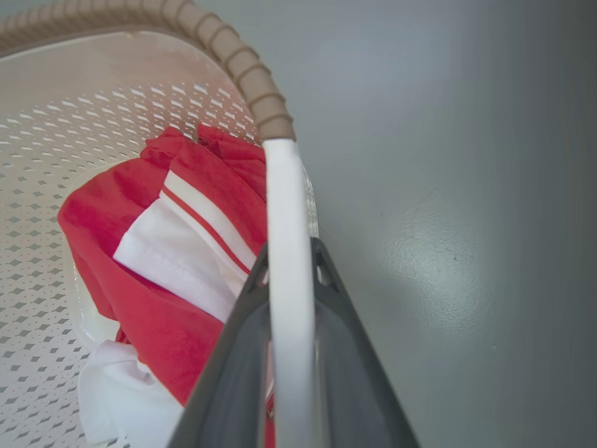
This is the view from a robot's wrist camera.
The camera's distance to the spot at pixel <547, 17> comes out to 22.3 centimeters.
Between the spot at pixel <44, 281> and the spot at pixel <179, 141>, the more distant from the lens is the spot at pixel <44, 281>.
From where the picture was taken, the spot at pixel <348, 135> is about 22.8 centimeters away.
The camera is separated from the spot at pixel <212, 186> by 18.5 centimeters.
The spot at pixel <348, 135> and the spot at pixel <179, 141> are 12.1 centimeters apart.
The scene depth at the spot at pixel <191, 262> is 17.8 centimeters.
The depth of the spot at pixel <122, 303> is 16.6 centimeters.
